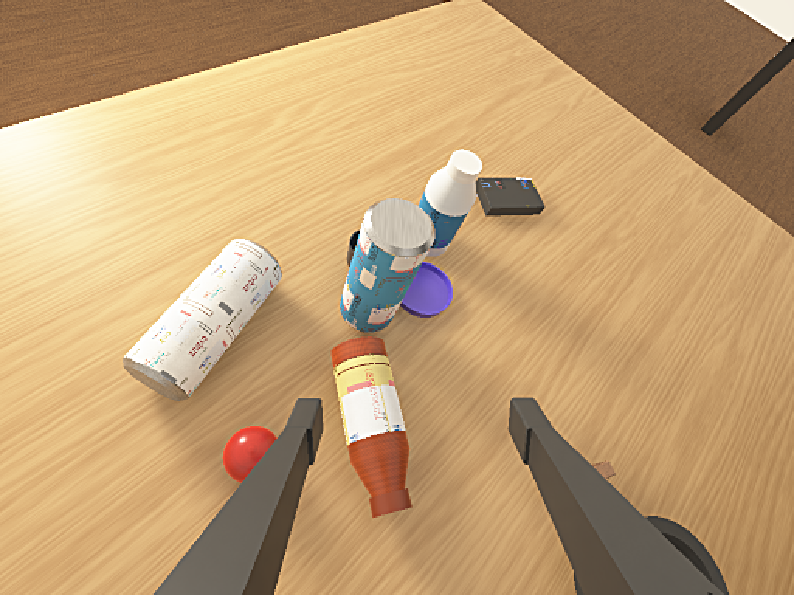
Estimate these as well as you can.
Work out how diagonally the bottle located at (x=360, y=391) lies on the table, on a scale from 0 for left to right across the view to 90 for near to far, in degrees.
76
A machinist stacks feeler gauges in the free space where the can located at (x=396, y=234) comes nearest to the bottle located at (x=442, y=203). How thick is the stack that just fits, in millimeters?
69
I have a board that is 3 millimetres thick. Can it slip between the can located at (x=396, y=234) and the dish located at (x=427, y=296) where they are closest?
yes
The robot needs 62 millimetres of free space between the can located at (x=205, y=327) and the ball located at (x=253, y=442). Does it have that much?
no
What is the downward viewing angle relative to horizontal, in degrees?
57
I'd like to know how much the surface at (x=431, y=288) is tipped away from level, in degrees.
0
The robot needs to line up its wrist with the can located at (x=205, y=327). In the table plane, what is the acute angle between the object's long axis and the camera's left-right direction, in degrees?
65
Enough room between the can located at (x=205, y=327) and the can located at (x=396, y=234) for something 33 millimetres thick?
yes
